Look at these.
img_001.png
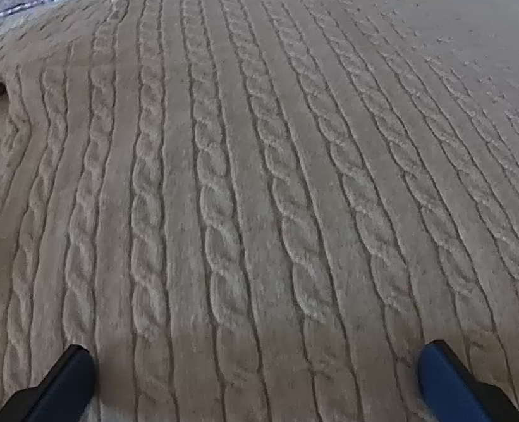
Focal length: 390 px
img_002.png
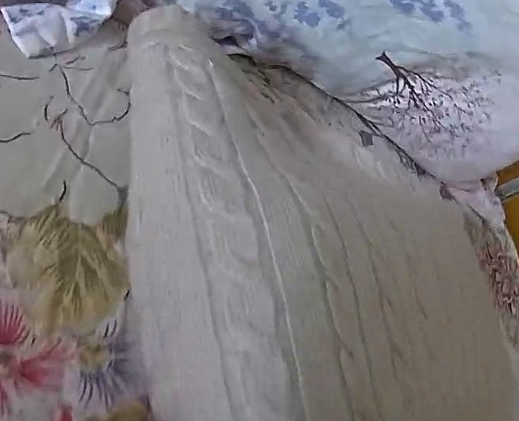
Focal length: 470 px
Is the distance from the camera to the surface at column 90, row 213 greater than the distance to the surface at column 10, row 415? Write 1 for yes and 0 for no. 1
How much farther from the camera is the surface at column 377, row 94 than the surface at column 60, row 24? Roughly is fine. By about 0.13 m.
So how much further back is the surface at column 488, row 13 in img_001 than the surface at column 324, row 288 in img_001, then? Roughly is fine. 0.15 m.
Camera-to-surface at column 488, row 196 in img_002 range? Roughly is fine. The surface at column 488, row 196 in img_002 sits about 0.54 m away.
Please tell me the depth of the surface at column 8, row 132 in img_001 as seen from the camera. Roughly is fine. That's 0.17 m.
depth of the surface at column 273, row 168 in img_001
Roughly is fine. About 0.15 m from the camera.
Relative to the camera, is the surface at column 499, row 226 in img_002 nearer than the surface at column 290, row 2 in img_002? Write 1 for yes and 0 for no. 0
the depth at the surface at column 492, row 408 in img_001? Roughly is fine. Estimated at 0.07 m.
